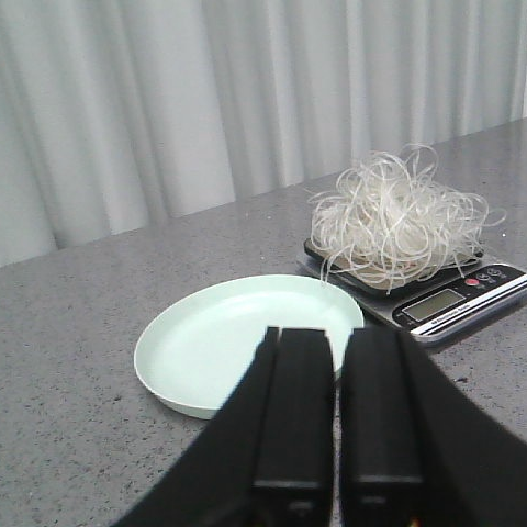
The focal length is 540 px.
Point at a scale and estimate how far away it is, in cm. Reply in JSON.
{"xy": [440, 306], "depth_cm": 44.8}
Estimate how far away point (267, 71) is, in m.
0.796
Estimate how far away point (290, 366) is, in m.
0.097
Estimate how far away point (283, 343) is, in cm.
10.5
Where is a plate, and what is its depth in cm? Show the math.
Position in the image: (193, 351)
Opposite edges: (138, 377), (354, 302)
Size in the image = √((354 − 138)² + (377 − 302)²) = 229 px
True size ≈ 18.0 cm
Depth = focal length × true size / size in the image = 540 × 18.0 / 229 = 42.4 cm
